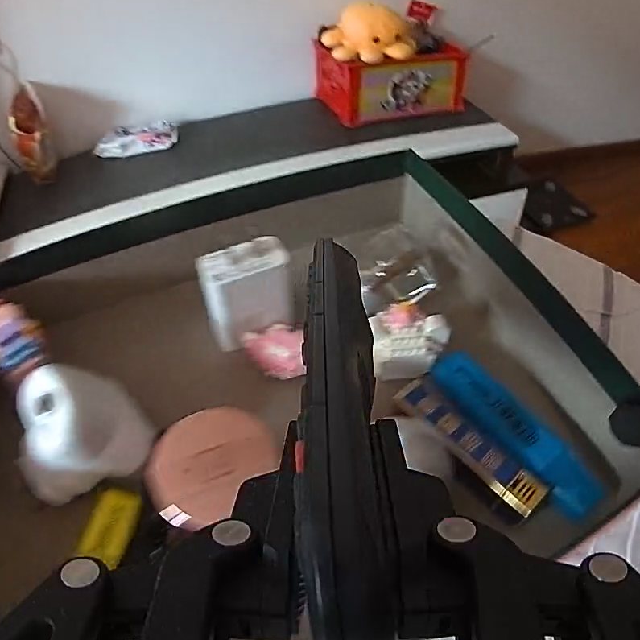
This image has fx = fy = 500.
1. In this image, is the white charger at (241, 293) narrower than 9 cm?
yes
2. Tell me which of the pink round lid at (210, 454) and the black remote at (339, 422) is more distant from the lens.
The pink round lid is further.
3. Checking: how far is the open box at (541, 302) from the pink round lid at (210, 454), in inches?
About 6.4 in apart.
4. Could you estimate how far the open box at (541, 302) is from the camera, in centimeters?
It's 22.4 cm away.
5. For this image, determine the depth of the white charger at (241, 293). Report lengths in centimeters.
Looks like 23.2 cm.
